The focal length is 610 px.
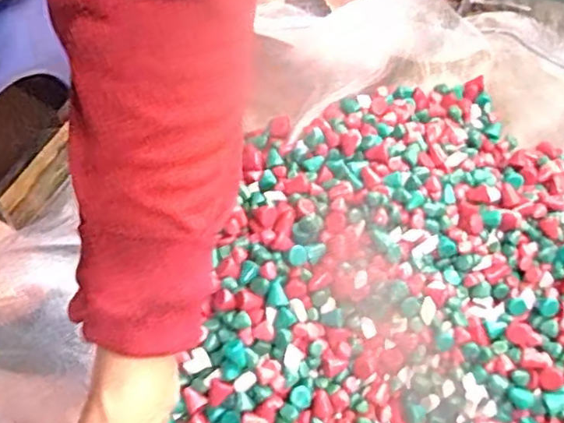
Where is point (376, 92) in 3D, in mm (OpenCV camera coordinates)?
(81, -101, 531)

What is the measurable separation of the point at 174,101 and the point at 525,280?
1.045 feet

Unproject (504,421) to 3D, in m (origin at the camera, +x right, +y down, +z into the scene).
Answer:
(0.146, 0.138, 0.393)

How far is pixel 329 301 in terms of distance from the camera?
0.41m

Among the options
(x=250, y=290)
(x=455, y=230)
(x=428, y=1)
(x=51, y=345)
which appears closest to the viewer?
(x=51, y=345)

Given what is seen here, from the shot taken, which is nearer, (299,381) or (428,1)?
(299,381)

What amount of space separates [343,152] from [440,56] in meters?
0.16

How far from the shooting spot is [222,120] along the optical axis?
26.5 cm

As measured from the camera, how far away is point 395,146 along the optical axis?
1.559 ft

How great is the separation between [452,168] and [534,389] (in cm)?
17.3

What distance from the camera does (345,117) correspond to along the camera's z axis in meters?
0.49

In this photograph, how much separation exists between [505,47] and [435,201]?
19.3 centimetres

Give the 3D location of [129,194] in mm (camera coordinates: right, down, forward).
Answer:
(-64, -7, 257)

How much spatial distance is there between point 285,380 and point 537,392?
0.545ft

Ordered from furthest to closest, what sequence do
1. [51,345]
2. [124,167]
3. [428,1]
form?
[428,1]
[51,345]
[124,167]

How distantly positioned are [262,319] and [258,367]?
32 millimetres

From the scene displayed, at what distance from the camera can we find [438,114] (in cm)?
51.4

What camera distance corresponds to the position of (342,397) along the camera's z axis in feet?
1.29

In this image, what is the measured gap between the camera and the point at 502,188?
0.47 metres

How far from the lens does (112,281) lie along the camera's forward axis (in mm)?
259

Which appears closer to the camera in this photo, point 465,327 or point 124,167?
point 124,167

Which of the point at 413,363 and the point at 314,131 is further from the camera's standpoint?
the point at 314,131

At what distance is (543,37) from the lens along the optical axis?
0.54m
